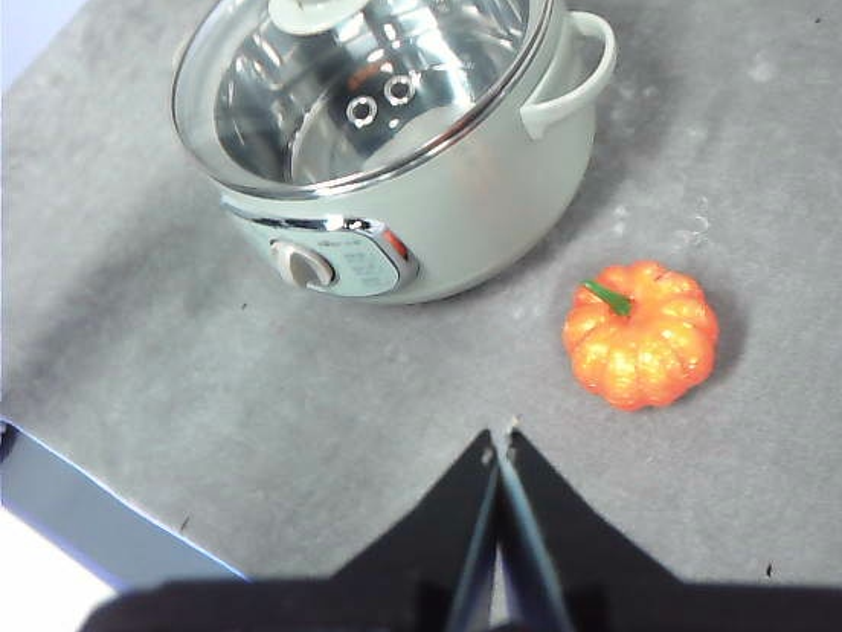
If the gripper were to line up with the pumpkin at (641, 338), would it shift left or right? right
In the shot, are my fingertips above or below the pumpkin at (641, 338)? below
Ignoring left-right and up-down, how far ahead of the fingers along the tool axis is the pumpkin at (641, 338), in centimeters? approximately 21.8 centimeters
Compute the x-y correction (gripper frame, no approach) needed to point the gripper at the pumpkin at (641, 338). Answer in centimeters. right 7.5 centimeters, down 7.1 centimeters
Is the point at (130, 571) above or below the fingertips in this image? below
